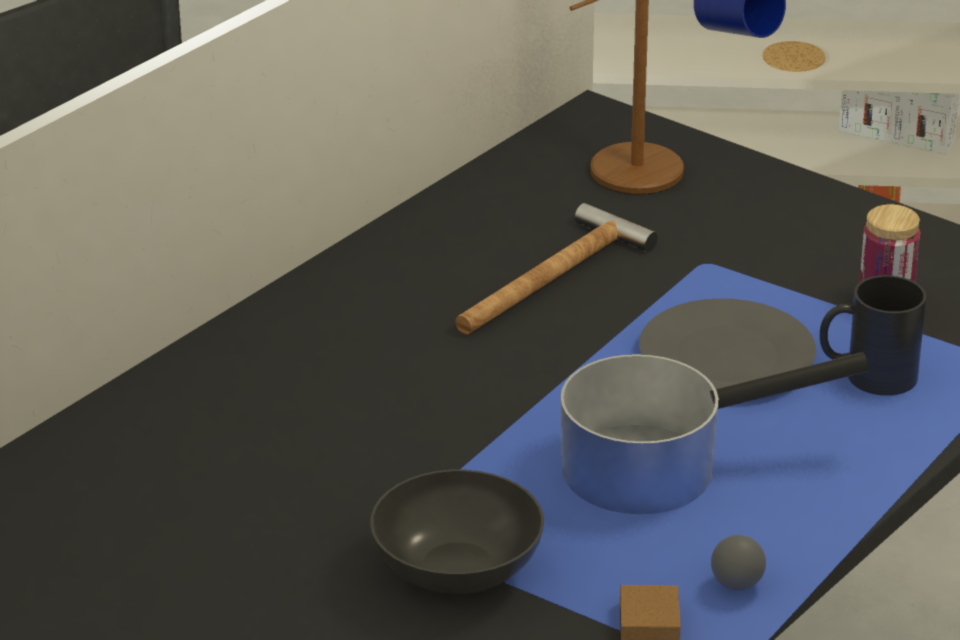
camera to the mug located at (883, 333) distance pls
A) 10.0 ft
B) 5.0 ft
A
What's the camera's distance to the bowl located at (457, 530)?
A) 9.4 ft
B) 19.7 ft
A
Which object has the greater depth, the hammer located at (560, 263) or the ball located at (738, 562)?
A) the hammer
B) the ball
A
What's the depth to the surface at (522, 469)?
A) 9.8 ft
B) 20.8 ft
A
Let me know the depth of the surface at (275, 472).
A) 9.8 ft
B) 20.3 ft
A
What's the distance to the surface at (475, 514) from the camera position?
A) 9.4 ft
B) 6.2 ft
A
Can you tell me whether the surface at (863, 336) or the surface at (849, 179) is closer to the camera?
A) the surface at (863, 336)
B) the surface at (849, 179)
A
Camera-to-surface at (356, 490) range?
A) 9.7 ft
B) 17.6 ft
A
